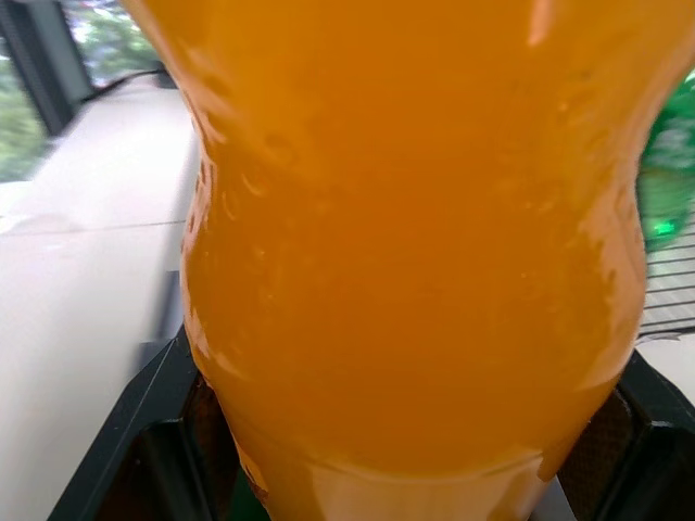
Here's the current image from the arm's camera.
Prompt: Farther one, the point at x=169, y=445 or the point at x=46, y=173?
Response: point at x=46, y=173

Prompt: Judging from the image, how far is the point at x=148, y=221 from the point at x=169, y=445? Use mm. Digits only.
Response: 295

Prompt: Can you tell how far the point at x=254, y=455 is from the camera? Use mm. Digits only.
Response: 63

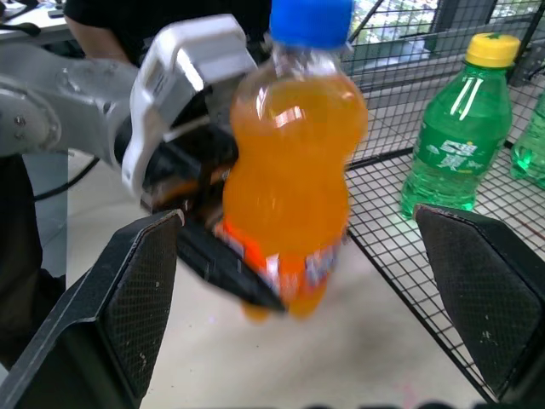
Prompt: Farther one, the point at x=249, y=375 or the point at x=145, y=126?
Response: point at x=249, y=375

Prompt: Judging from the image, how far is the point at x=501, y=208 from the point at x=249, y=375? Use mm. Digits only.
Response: 290

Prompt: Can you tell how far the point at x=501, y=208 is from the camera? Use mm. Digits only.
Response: 329

